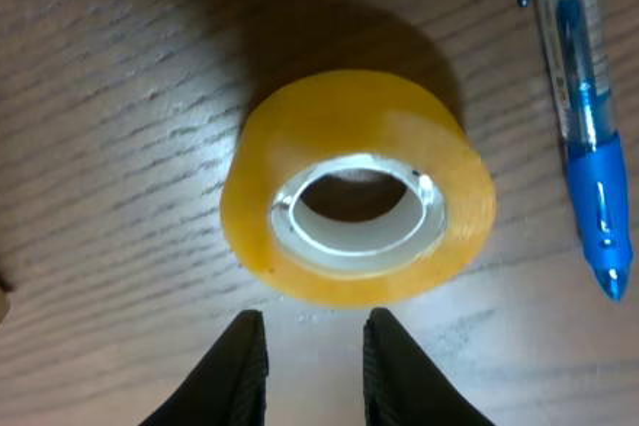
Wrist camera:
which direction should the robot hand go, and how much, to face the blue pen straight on 59 millimetres to the right; 39 millimetres up
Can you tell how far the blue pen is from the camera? About 100 millimetres
